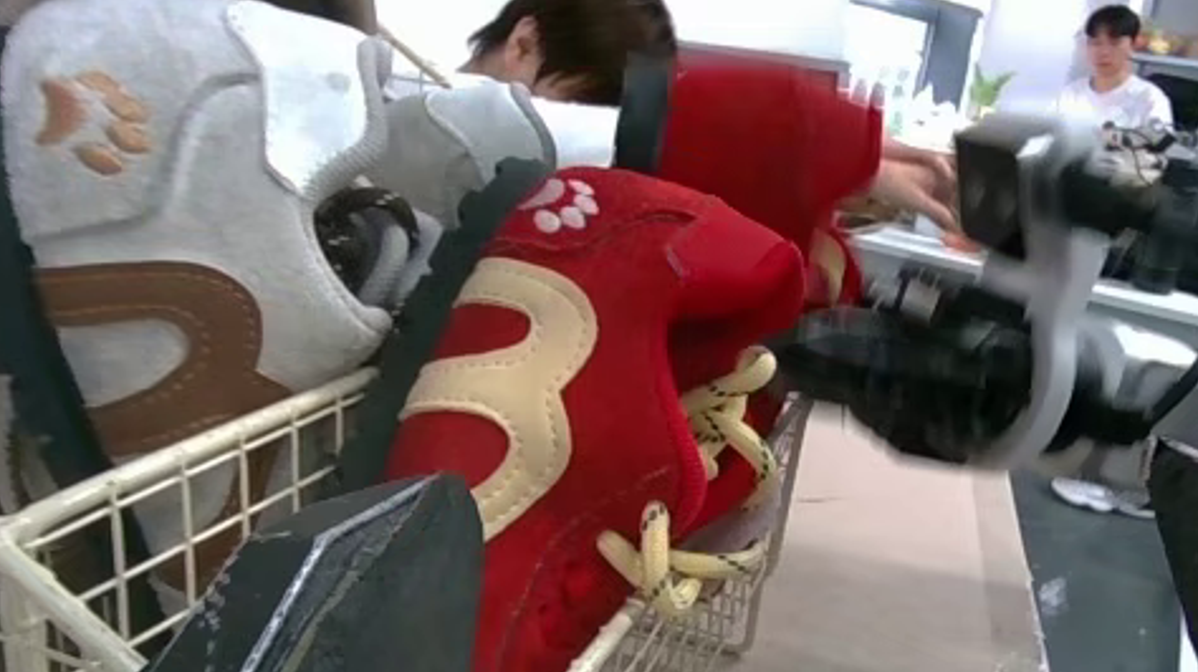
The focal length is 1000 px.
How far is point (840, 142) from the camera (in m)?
0.311
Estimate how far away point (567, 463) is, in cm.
18.6
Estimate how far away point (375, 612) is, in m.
0.071
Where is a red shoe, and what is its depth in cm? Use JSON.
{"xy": [625, 291], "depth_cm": 19.6}
